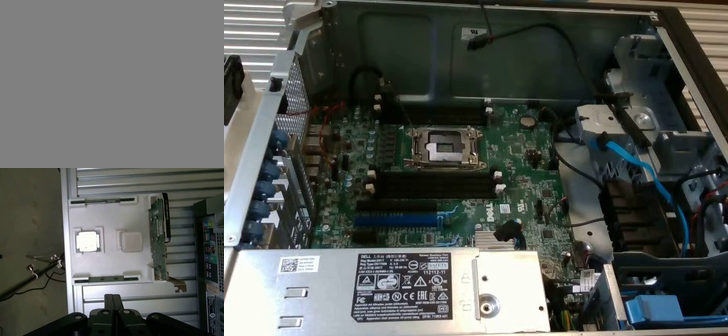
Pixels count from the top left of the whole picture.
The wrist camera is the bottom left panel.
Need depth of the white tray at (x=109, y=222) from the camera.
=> 14.5 inches
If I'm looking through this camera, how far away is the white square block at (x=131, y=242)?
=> 8.9 inches
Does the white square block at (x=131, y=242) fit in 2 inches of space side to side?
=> yep
